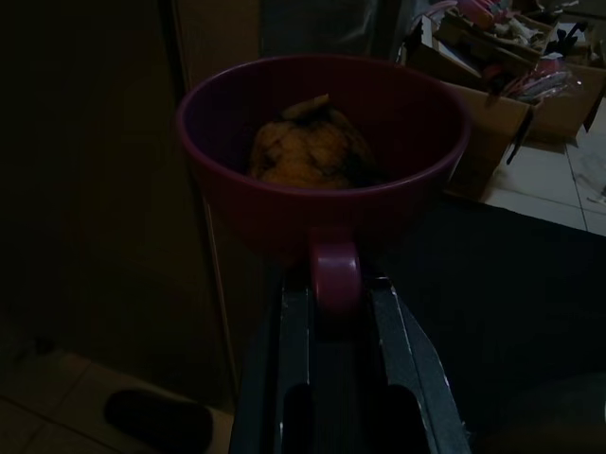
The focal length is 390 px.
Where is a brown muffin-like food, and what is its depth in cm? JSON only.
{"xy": [309, 147], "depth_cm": 14.2}
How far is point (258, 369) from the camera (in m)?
0.072
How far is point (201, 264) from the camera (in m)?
0.434
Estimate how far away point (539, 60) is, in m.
1.047
